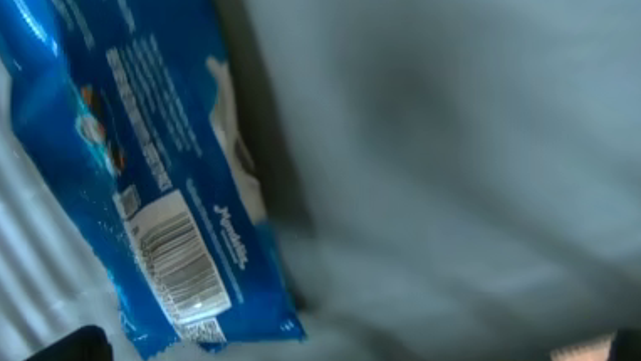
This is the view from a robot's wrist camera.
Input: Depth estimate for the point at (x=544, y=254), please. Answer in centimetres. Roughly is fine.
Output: 17 centimetres from the camera.
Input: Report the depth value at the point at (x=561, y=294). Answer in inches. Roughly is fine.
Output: Estimated at 7 inches.
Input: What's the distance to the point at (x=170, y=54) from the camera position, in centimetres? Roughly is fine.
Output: About 13 centimetres.
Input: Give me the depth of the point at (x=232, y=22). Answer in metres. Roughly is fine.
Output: 0.16 metres.
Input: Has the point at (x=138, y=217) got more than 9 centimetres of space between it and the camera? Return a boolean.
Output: True
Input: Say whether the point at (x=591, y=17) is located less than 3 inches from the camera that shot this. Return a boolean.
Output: False
